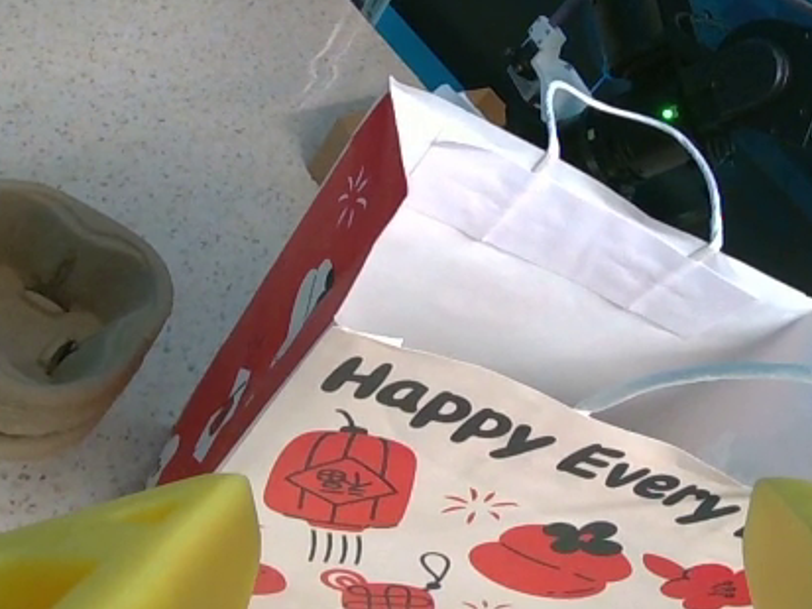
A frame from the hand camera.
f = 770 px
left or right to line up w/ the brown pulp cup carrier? left
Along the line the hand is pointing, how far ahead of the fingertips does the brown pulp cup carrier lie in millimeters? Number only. 228
